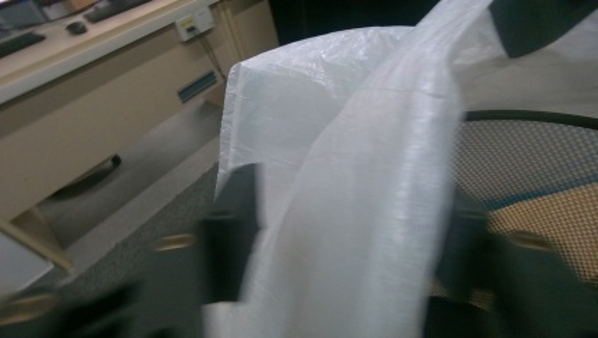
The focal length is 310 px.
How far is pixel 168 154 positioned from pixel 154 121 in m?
0.40

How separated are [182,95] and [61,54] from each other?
0.47 m

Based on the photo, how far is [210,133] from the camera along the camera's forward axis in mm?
1790

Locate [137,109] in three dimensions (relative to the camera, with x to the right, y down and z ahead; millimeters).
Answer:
(-675, -250, 1266)

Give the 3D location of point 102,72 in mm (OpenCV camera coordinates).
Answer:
(-728, -356, 1118)

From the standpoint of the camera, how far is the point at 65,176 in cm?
116.2

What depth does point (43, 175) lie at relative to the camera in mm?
1103

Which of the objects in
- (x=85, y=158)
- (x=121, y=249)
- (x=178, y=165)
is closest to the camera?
(x=85, y=158)

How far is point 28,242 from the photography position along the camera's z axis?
111.9 centimetres

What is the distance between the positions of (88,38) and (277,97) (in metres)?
1.21

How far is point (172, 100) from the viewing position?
1.37 metres

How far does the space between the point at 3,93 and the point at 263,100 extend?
45.15 inches

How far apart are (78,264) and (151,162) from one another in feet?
2.01

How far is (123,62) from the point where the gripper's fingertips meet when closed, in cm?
131.4

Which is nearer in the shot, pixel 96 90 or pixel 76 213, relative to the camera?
pixel 96 90

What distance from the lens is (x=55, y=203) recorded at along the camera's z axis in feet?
5.19

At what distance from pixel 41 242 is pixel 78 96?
0.59 meters

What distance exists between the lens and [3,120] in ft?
3.16

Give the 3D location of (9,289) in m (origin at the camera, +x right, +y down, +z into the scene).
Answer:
(-1.068, 0.443, 1.120)

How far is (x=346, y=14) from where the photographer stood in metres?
1.20

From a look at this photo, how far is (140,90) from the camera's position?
1247 millimetres

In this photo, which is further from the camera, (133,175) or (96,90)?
(133,175)

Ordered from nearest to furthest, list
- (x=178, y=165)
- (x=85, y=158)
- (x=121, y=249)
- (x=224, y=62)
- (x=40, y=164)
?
(x=40, y=164)
(x=85, y=158)
(x=121, y=249)
(x=224, y=62)
(x=178, y=165)

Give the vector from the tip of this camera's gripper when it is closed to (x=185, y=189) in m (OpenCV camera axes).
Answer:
(-0.563, 0.091, 1.365)

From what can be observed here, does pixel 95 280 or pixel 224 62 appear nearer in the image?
pixel 95 280

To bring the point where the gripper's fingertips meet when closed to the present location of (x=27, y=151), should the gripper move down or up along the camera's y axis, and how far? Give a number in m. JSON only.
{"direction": "up", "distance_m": 0.068}
